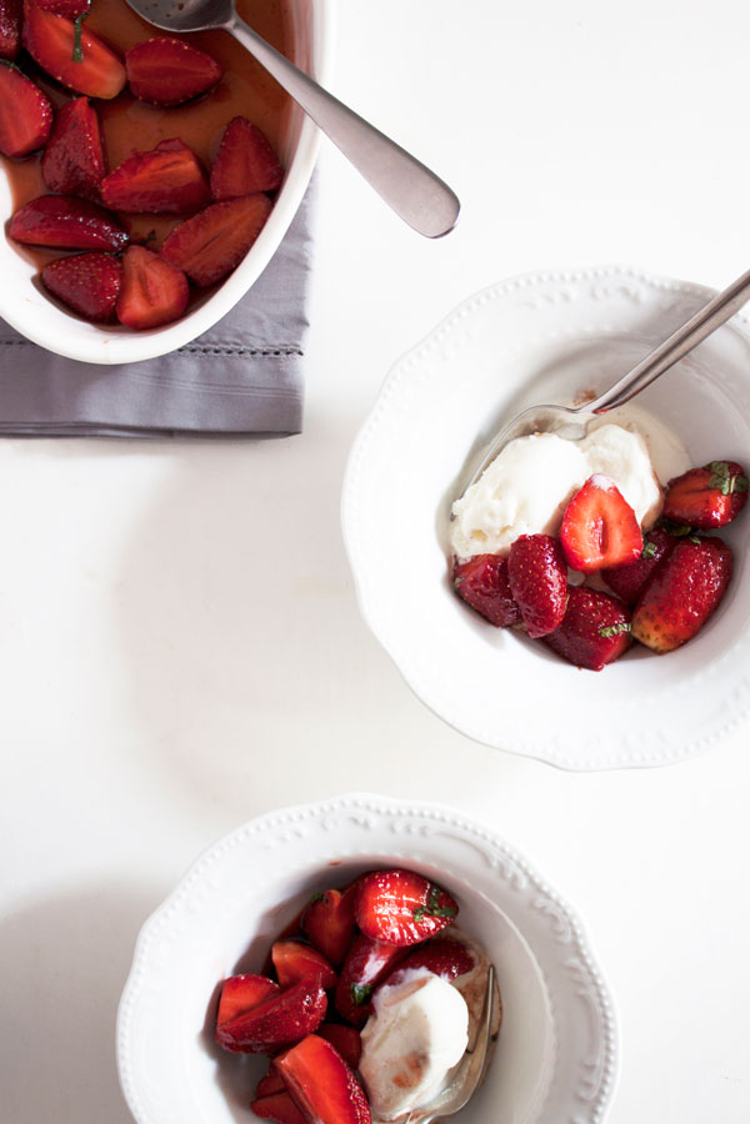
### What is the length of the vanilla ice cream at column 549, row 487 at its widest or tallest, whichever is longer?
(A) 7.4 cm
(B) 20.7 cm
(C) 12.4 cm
(A) 7.4 cm

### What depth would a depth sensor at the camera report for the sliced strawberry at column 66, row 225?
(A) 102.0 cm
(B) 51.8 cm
(B) 51.8 cm

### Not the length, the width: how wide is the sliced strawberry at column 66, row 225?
2.0 cm

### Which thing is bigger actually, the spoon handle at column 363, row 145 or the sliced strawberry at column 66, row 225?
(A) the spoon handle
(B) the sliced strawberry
(A) the spoon handle

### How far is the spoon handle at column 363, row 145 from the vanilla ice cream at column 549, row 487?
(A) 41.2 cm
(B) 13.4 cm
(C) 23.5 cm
(B) 13.4 cm

